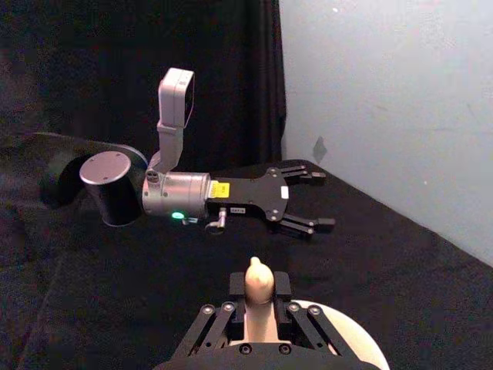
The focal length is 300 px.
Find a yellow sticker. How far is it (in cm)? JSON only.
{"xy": [219, 189], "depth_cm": 37.2}
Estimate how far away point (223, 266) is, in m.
0.454
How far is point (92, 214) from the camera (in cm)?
62.0
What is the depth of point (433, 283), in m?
0.394
